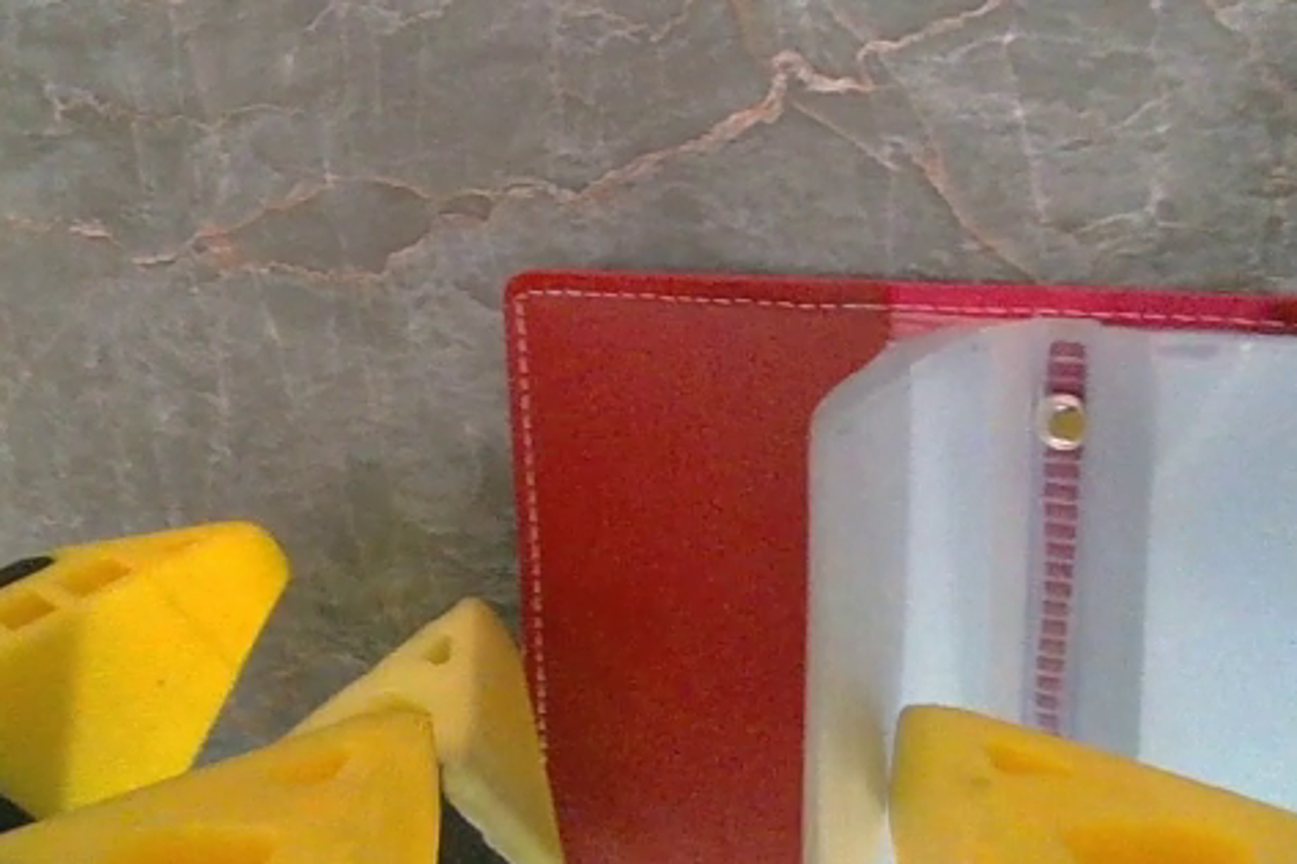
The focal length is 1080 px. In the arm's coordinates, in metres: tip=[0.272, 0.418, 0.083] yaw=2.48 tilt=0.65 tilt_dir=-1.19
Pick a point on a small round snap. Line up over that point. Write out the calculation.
Small round snap: at (1065, 423)
Going straight down, the gripper lands at: (911, 559)
Gap right in the image ≈ 0.020 m
Gap up in the image ≈ 0.022 m
Image right, in the arm's axes = (cos(yaw), sin(yaw)) = (cos(2.48), sin(2.48)) = (-0.789, 0.614)
Image up, in the arm's axes = (-sin(yaw), cos(yaw)) = (-0.614, -0.789)
Move = gap right × image right + gap up × image up = 0.020 × (-0.789, 0.614) + 0.022 × (-0.614, -0.789) = (-0.029, -0.005) m
New position = tip + move = (0.272, 0.418) + (-0.029, -0.005) = (0.243, 0.413) m
Distance to move = √((-0.029)² + (-0.005)²) = 0.029 m
Lined up to begin with (within 0.02 m)? 0.029 ≥ 0.02, so no
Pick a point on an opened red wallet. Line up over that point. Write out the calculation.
Opened red wallet: at (662, 613)
Going straight down, the gripper lands at: (911, 559)
Gap right in the image ≈ -0.038 m
Gap up in the image ≈ -0.014 m
Image right, in the arm's axes = (cos(yaw), sin(yaw)) = (cos(2.48), sin(2.48)) = (-0.789, 0.614)
Image up, in the arm's axes = (-sin(yaw), cos(yaw)) = (-0.614, -0.789)
Move = gap right × image right + gap up × image up = -0.038 × (-0.789, 0.614) + (-0.014) × (-0.614, -0.789) = (0.039, -0.012) m
New position = tip + move = (0.272, 0.418) + (0.039, -0.012) = (0.311, 0.406) m
Distance to move = √(0.039² + (-0.012)²) = 0.041 m
Lined up to begin with (within 0.02 m)? 0.041 ≥ 0.02, so no
